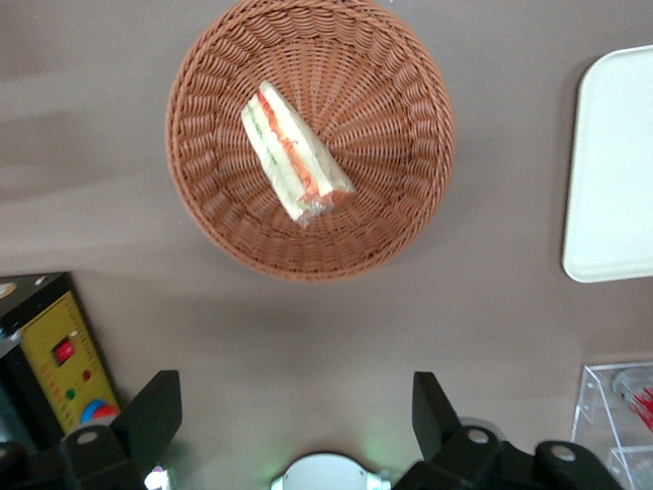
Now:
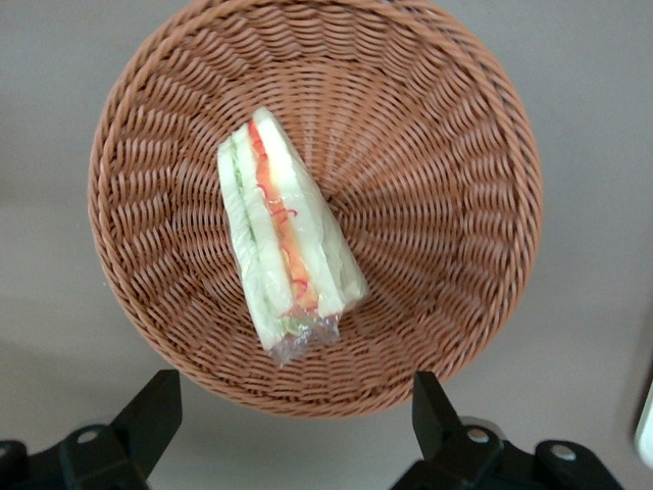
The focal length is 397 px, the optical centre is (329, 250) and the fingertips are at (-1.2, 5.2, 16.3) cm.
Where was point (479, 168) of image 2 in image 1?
[411, 94]
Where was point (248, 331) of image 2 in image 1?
[282, 235]
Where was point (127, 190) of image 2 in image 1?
[189, 152]
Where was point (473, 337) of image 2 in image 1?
[426, 206]
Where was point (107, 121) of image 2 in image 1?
[172, 109]
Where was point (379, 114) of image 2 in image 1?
[340, 70]
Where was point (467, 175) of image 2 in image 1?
[406, 99]
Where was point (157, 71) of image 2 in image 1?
[196, 71]
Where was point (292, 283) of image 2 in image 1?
[302, 181]
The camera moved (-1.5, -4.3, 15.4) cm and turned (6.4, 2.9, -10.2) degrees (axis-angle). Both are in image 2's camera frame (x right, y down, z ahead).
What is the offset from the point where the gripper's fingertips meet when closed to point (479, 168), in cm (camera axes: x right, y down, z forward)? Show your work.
Same point in image 1: (411, 94)
Lens distortion: small
With the camera's turn undone = (411, 94) rotated by (-6.4, -2.9, 10.2) degrees = (409, 159)
Disparity in x = 409 - 479 = -70 px
Pixels from centre = 409 - 329 = 80 px
Depth = (focal length * move right - pixels from centre * move ahead) / disparity = (397 * (-1.5) - 80 * 15.4) / (-70) = (-595.5 - 1232) / (-70) = -1827.5 / (-70) = 26.1 cm
Right of the camera = (x - centre x) * depth / focal length = (479 - 329) * 26.1 / 397 = 9.9 cm
Down from the camera = (y - centre y) * depth / focal length = (168 - 250) * 26.1 / 397 = -5.4 cm
Offset = (right, down, depth) - fingertips = (9.9, -5.4, 26.1) - (-1.2, 5.2, 16.3) = (11.1, -10.6, 9.8) cm
Would the fingertips close on that exact spot? no
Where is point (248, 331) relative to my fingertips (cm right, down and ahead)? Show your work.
Same point in image 1: (282, 235)
Lens distortion: small
With the camera's turn undone = (282, 235) rotated by (-6.4, -2.9, 10.2) degrees = (261, 269)
Disparity in y = 269 - 331 = -62 px
Pixels from centre = 269 - 250 = 19 px
Depth = (focal length * move down - pixels from centre * move ahead) / disparity = (397 * (-4.3) - 19 * 15.4) / (-62) = (-1707.1 - 292.6) / (-62) = -1999.7 / (-62) = 32.3 cm
Right of the camera = (x - centre x) * depth / focal length = (248 - 329) * 32.3 / 397 = -6.6 cm
Down from the camera = (y - centre y) * depth / focal length = (331 - 250) * 32.3 / 397 = 6.6 cm
Offset = (right, down, depth) - fingertips = (-6.6, 6.6, 32.3) - (-1.2, 5.2, 16.3) = (-5.4, 1.4, 16.0) cm
Would the fingertips close on that exact spot? no
